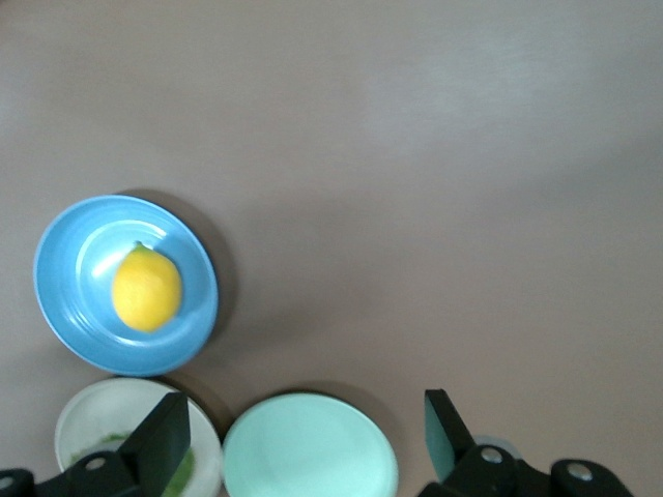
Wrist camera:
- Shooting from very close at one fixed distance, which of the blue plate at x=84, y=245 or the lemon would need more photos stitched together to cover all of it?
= the blue plate
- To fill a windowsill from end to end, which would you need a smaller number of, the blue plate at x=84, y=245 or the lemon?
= the blue plate
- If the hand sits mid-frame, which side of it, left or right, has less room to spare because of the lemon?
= left
